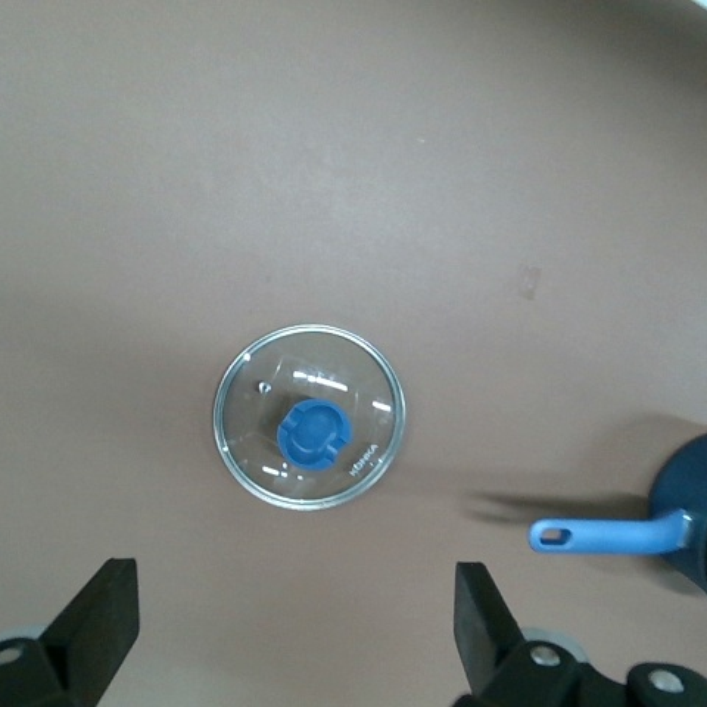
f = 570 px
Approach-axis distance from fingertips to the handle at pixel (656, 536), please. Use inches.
Looks like 12.0 inches.

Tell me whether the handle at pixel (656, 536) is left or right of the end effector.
I'd say right.

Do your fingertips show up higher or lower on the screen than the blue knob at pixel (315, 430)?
In the picture, the fingertips appear lower than the blue knob at pixel (315, 430).

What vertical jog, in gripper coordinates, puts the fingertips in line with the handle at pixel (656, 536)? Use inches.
Shift 4.5 inches down.

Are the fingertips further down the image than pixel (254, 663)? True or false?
False.

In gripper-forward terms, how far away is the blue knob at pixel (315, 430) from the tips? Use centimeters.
Still 30.6 centimeters.

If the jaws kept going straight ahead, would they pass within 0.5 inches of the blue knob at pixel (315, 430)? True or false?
False

